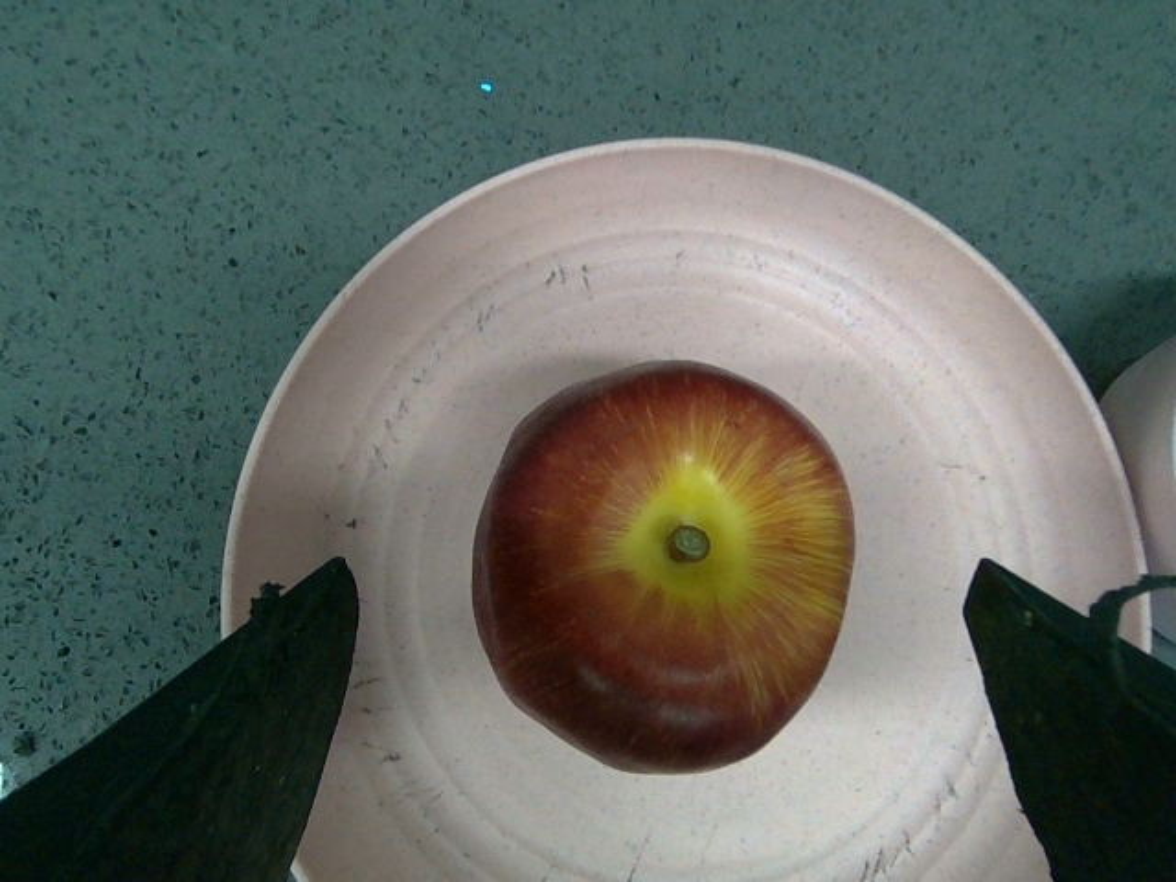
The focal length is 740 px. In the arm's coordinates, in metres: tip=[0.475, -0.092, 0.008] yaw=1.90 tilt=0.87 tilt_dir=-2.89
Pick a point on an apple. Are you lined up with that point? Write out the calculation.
Apple: pixel (664, 542)
Going straight down, the gripper lands at: (636, 605)
Error right in the picture ≈ 0.005 m
Error up in the picture ≈ 0.011 m
Picture right, in the arm's axes = (cos(yaw), sin(yaw)) = (cos(1.90), sin(1.90)) = (-0.323, 0.946)
Picture up, in the arm's axes = (-sin(yaw), cos(yaw)) = (-0.946, -0.323)
Move = error right × picture right + error up × picture up = 0.005 × (-0.323, 0.946) + 0.011 × (-0.946, -0.323) = (-0.012, 0.001) m
Target = tip + move = (0.475, -0.092) + (-0.012, 0.001) = (0.463, -0.091) m
Distance to move = √((-0.012)² + 0.001²) = 0.012 m
Lined up (within 0.02 m)? 0.012 < 0.02, so yes
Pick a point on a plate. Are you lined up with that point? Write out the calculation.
Plate: pixel (757, 261)
Going straight down, the gripper lands at: (636, 605)
Error right in the picture ≈ 0.044 m
Error up in the picture ≈ 0.105 m
Picture right, in the arm's axes = (cos(yaw), sin(yaw)) = (cos(1.90), sin(1.90)) = (-0.323, 0.946)
Picture up, in the arm's axes = (-sin(yaw), cos(yaw)) = (-0.946, -0.323)
Move = error right × picture right + error up × picture up = 0.044 × (-0.323, 0.946) + 0.105 × (-0.946, -0.323) = (-0.114, 0.008) m
Target = tip + move = (0.475, -0.092) + (-0.114, 0.008) = (0.361, -0.084) m
Distance to move = √((-0.114)² + 0.008²) = 0.114 m
Lined up (within 0.02 m)? 0.114 ≥ 0.02, so no
